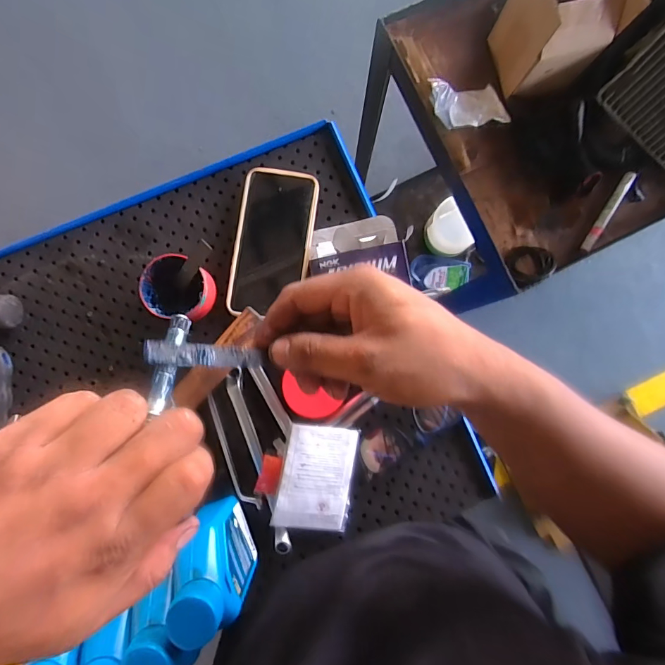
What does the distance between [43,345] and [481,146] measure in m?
0.672

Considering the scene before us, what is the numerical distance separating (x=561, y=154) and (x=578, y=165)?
1.21 inches

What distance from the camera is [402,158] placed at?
55.97 inches

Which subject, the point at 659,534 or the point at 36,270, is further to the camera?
the point at 36,270

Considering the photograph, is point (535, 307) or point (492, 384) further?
point (535, 307)

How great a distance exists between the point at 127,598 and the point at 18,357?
37.4 centimetres

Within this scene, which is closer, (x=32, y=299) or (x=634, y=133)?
(x=32, y=299)

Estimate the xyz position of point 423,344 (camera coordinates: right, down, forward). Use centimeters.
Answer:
(4.8, 0.6, 21.2)

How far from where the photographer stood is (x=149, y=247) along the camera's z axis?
1.513 feet

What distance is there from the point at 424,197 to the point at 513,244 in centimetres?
86.6

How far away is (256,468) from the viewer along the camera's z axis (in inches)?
17.17

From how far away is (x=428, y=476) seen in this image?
44.8 centimetres

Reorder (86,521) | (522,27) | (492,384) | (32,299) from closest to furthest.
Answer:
1. (86,521)
2. (492,384)
3. (32,299)
4. (522,27)

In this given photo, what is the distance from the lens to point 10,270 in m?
0.458

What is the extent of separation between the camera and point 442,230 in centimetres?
127.9

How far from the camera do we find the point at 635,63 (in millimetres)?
561

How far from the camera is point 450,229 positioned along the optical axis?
126.5 centimetres

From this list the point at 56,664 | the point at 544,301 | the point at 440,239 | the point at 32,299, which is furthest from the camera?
the point at 544,301

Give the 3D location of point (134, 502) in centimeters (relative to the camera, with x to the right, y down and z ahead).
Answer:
(-8.4, 7.2, 17.3)

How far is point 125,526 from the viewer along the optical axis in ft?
0.558

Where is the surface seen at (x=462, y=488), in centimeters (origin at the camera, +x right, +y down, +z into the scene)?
(14.3, 17.2, 44.7)

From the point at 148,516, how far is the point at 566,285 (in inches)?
70.83

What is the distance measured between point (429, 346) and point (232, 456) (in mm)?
303
